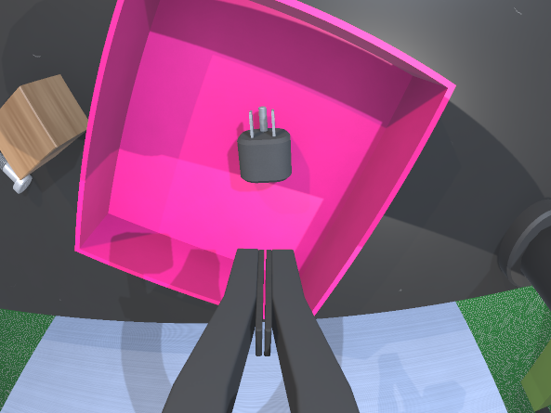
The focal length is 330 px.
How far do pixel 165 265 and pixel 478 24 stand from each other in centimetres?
27.6

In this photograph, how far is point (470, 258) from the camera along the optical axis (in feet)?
0.863

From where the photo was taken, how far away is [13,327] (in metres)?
1.501

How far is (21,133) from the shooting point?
0.161 meters

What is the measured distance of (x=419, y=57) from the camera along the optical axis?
7.31 inches

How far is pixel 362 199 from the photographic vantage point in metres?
0.207

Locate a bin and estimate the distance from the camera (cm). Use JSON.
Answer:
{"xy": [196, 112], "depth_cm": 20.3}

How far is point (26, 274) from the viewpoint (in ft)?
0.922

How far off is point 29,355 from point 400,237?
2469 mm

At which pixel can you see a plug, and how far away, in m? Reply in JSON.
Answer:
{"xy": [264, 151], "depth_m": 0.185}

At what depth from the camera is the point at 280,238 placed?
24.9 centimetres

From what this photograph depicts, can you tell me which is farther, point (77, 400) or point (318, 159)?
point (77, 400)

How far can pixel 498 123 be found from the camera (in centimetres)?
20.4

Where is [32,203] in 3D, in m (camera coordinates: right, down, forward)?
(-0.215, -0.003, 0.239)

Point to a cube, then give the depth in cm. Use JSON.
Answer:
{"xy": [37, 124], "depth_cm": 15.9}

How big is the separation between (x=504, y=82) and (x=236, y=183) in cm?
21.1

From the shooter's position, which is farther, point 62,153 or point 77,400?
point 77,400

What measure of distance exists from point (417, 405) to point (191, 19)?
0.654 m

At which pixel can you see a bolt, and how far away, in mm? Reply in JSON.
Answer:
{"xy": [6, 169], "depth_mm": 208}

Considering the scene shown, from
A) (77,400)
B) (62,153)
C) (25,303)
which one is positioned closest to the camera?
(62,153)

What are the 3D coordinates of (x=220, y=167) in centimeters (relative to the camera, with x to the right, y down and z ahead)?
(-3.7, -2.7, 22.1)
